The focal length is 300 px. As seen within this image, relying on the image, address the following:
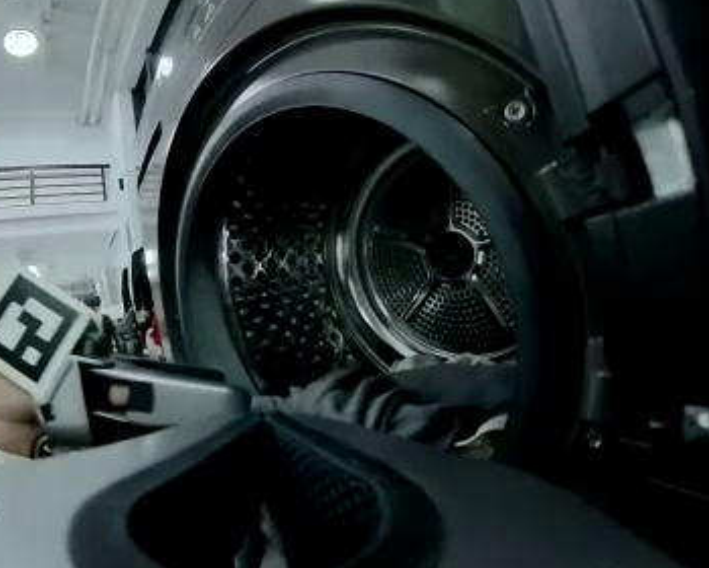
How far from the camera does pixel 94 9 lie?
2.231m

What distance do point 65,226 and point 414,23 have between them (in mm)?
5425

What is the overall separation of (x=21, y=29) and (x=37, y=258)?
3701 millimetres

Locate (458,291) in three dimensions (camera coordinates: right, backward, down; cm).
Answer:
(21.2, -63.5, 1.5)

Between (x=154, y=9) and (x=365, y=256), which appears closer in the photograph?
(x=365, y=256)

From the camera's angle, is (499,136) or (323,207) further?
(323,207)

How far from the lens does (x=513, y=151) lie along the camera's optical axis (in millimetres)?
124

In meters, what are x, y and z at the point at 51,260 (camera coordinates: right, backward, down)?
(-4.990, -3.476, -0.316)

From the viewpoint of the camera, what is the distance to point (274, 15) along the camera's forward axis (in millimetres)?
161

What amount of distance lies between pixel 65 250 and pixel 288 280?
543.2 cm

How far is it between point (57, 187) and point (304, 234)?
5.410 m

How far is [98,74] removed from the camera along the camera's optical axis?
3.004m

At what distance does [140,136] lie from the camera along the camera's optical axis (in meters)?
0.370

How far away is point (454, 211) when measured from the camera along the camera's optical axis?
23.92 inches

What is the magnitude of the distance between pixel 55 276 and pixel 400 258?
5.902m

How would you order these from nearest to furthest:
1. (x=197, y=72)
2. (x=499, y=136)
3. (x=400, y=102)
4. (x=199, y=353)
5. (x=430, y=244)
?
(x=499, y=136)
(x=400, y=102)
(x=197, y=72)
(x=199, y=353)
(x=430, y=244)

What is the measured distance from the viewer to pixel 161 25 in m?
2.764

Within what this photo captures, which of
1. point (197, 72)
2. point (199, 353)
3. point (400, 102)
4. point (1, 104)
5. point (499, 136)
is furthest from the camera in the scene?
point (1, 104)

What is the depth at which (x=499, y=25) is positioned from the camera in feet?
0.343

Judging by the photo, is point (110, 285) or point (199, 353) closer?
point (199, 353)

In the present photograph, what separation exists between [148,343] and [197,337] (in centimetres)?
298.2

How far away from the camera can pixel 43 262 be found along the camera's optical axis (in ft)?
11.140

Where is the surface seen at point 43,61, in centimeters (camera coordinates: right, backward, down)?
(-445.4, -232.7, -343.4)
